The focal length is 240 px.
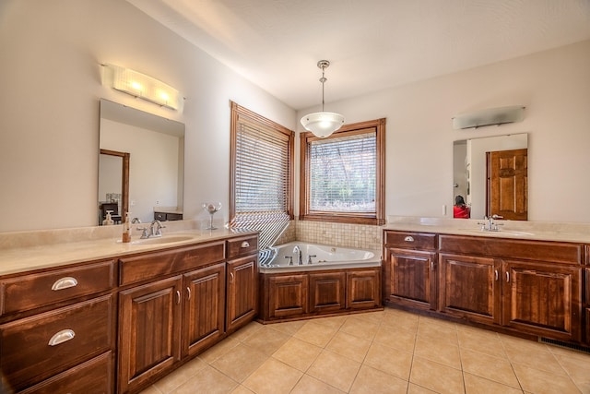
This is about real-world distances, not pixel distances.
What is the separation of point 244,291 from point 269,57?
2425mm

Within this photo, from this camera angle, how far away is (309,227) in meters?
3.88

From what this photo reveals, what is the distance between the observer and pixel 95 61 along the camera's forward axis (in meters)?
1.76

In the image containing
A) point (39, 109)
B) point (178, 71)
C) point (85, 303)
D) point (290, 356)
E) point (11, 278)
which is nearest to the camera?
point (11, 278)

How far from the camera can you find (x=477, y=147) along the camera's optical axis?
281 centimetres

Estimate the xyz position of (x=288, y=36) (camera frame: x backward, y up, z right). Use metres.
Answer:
(-2.25, 1.50, -0.06)

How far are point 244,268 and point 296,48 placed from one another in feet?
7.33

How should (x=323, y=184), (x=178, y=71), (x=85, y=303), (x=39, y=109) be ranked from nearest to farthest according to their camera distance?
(x=85, y=303)
(x=39, y=109)
(x=178, y=71)
(x=323, y=184)

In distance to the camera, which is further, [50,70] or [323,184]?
[323,184]

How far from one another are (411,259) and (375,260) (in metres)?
0.38

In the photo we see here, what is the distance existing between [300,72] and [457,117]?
6.40 feet

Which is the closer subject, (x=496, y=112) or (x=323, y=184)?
(x=496, y=112)

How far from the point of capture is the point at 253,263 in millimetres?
2412

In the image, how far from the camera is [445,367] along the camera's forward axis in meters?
1.80

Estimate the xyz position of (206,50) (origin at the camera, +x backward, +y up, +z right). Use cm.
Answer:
(-252, 153, -92)

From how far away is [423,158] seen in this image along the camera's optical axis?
308 cm

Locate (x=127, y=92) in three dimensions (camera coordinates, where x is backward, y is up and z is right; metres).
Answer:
(-1.93, 0.83, -1.34)

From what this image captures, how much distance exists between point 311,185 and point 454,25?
2530mm

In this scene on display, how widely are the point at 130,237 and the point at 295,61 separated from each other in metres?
2.34

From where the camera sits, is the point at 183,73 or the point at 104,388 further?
the point at 183,73

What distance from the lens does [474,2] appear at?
1.87 metres

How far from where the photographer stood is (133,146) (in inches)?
79.9

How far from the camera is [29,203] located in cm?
150
